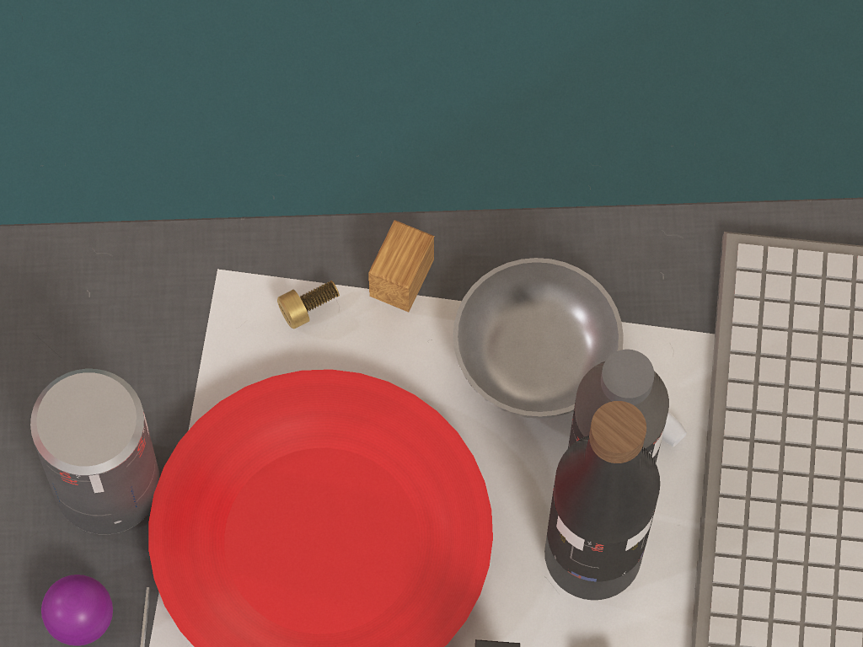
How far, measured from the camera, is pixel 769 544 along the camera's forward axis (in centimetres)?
171.8

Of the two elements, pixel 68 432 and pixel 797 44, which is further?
pixel 797 44

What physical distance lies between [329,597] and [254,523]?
0.07 meters

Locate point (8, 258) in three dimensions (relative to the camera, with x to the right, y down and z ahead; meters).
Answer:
(-0.271, -0.042, 1.804)

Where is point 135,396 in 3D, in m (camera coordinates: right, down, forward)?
(-0.173, 0.043, 1.642)

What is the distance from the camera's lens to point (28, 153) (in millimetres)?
2626

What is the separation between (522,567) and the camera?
5.675 feet

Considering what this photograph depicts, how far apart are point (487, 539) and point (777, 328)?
23.3 cm

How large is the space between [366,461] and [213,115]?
94.9 cm

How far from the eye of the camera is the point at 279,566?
1725mm

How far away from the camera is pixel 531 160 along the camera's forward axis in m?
2.63

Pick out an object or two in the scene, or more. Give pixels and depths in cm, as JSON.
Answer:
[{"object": "block", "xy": [401, 265], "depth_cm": 175.9}, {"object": "bowl", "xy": [534, 335], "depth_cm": 178.2}]

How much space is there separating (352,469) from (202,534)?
102mm

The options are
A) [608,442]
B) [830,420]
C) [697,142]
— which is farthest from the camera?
[697,142]

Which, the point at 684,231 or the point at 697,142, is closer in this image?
the point at 684,231

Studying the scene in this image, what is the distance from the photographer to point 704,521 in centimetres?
172.7

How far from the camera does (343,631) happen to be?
5.609 feet

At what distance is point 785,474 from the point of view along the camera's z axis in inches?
68.44
